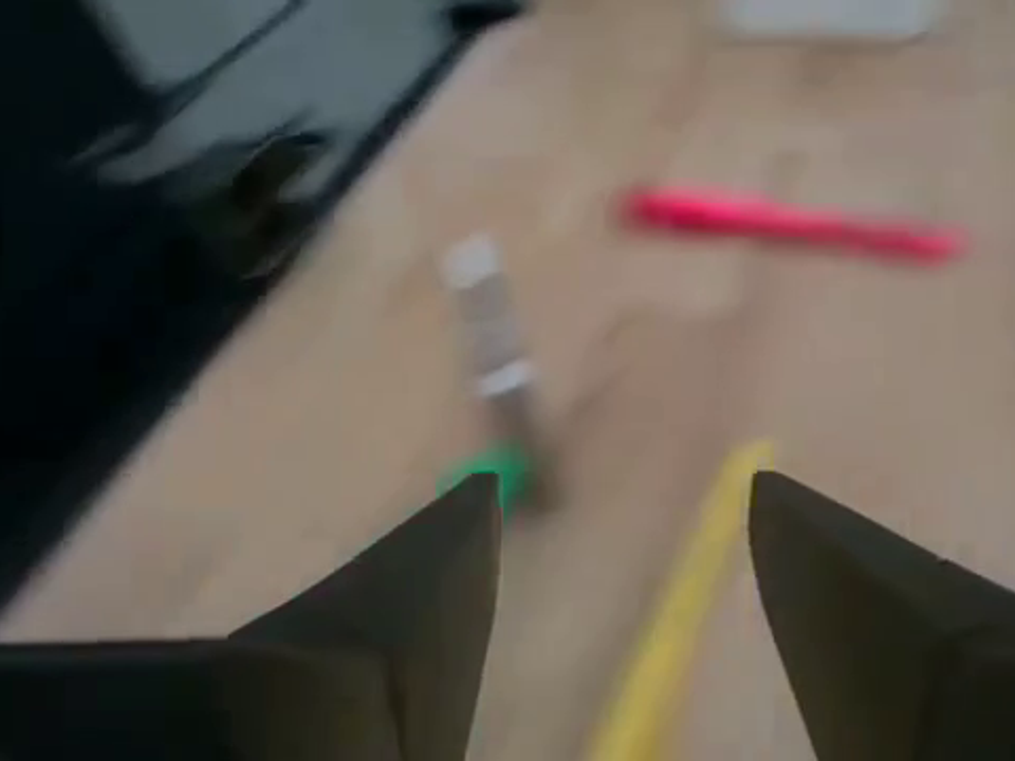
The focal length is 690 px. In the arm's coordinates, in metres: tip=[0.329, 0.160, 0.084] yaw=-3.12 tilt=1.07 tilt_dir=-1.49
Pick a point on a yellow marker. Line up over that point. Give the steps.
Yellow marker: pixel (643, 709)
Going straight down, the gripper lands at: (642, 681)
Gap right in the picture: about 0.000 m
Gap up in the picture: about -0.005 m
Picture right, in the arm's axes = (cos(yaw), sin(yaw)) = (cos(-3.12), sin(-3.12)) = (-1.000, -0.022)
Picture up, in the arm's axes = (-sin(yaw), cos(yaw)) = (0.022, -1.000)
Move = gap right * picture right + gap up * picture up = 0.000 * (-1.000, -0.022) + (-0.005) * (0.022, -1.000) = (0.000, 0.005) m
Target = tip + move = (0.329, 0.160) + (0.000, 0.005) = (0.329, 0.165) m
Distance to move = sqrt(0.000^2 + 0.005^2) = 0.005 m
Lined up before the move (within 0.02 m)? 0.005 < 0.02, so yes
